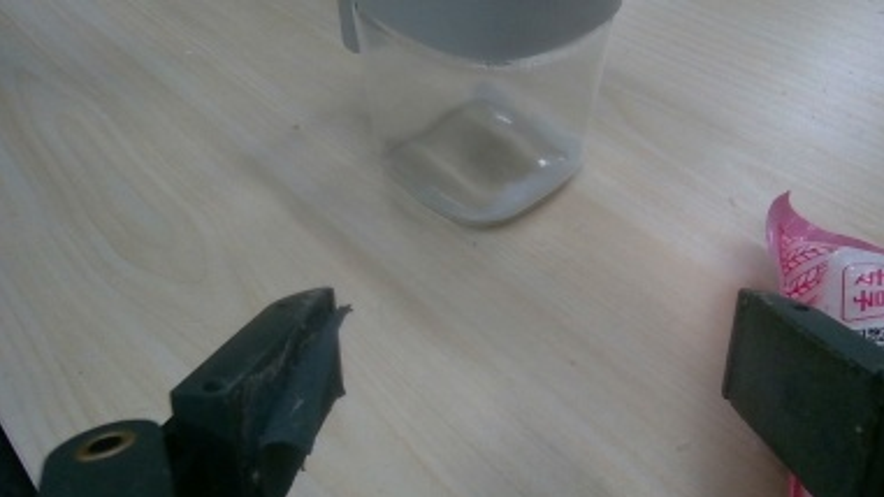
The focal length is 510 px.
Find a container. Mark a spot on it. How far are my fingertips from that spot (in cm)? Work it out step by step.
Where the fingertips would meet: pixel (526, 308), depth ~ 11.2 cm
Container: pixel (448, 126), depth ~ 23.0 cm
Ahead = object depth - fingertip depth = 23.0 - 11.2 = 11.8 cm
Right of the fingertips ~ -2.6 cm
Down from the fingertips ~ -7.6 cm
Distance = sqrt(ahead**2 + right**2 + down**2) = sqrt(11.8**2 + (-2.6)**2 + (-7.6)**2) = 14.3 cm
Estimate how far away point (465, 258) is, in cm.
18.3
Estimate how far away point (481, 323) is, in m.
0.167
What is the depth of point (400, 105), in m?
0.238
